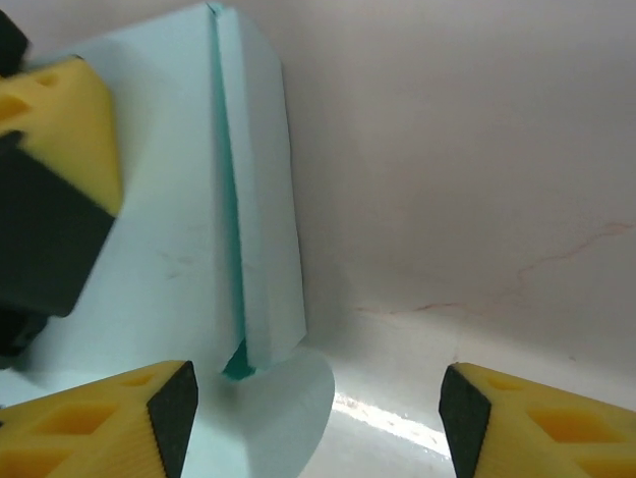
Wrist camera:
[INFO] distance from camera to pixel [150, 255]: 4.5 inches
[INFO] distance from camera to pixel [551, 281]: 4.9 inches
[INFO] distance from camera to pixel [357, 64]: 5.4 inches
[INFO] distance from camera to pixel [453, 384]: 3.4 inches
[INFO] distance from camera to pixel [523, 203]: 4.9 inches
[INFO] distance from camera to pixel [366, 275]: 5.5 inches
